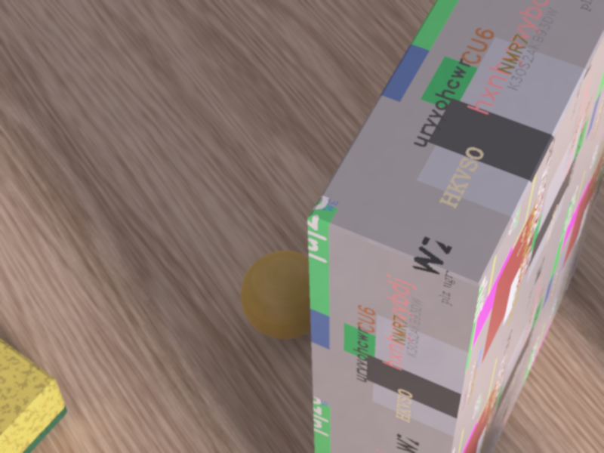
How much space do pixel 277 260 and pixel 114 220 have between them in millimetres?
109

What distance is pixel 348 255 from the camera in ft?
1.285

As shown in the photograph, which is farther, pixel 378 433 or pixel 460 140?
pixel 378 433

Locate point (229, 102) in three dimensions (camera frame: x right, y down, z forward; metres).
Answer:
(-0.040, -0.068, 0.752)

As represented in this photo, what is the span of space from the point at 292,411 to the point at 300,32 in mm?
237

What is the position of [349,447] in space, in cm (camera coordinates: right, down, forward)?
(1.8, 8.1, 50.2)

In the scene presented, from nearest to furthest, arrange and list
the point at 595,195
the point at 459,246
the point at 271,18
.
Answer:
the point at 459,246 < the point at 595,195 < the point at 271,18

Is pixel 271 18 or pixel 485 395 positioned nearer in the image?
pixel 485 395

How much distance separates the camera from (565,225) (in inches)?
21.40

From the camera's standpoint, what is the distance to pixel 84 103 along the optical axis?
2.471 feet

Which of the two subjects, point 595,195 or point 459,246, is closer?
point 459,246

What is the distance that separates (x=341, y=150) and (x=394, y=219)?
1.150ft

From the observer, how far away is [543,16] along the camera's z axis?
42.4cm

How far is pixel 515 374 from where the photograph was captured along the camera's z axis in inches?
23.17

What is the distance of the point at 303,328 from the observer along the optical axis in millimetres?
648

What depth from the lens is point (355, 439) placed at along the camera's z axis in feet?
1.618

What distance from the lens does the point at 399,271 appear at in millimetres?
385

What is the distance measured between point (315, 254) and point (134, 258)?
31.1 centimetres

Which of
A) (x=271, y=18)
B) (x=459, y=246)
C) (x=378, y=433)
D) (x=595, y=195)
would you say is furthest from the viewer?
(x=271, y=18)

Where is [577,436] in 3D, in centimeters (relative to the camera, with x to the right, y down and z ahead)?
(12.9, 9.8, 63.9)

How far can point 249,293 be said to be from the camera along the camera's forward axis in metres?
0.646

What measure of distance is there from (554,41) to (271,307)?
257mm

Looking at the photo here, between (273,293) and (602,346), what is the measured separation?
16.4 centimetres
